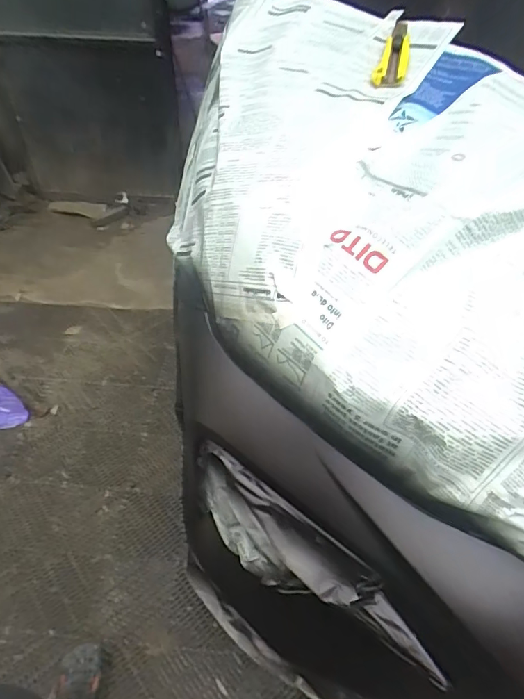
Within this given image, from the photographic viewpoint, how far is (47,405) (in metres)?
1.632

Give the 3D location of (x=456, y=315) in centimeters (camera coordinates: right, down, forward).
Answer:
(17.3, -3.1, 42.4)

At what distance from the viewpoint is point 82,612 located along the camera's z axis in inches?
48.98

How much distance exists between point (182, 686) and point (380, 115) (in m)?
1.282

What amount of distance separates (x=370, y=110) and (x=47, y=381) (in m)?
1.527

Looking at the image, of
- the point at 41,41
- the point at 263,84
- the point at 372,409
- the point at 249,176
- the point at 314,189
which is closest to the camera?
the point at 372,409

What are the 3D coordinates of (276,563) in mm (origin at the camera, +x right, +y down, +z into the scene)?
(21, 300, 669)

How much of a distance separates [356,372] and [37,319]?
1.795 metres

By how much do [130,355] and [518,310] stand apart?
5.081 ft

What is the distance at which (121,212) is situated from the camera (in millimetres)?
2406

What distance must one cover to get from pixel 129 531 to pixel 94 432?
1.222 feet

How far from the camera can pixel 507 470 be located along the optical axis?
38.1cm

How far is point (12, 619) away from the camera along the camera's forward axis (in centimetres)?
123.6

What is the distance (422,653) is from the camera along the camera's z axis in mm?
522

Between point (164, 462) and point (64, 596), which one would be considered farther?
point (164, 462)

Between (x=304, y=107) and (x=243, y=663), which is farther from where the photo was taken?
(x=243, y=663)

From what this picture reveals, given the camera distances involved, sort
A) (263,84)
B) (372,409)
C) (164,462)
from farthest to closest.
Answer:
(164,462) > (263,84) > (372,409)

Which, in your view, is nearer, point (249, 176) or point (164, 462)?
point (249, 176)

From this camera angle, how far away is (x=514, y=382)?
15.44 inches

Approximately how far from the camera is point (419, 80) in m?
0.599

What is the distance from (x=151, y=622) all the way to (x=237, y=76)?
125.0 centimetres

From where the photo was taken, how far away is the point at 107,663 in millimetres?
1168

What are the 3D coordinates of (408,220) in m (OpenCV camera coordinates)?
(0.138, -0.121, 0.448)
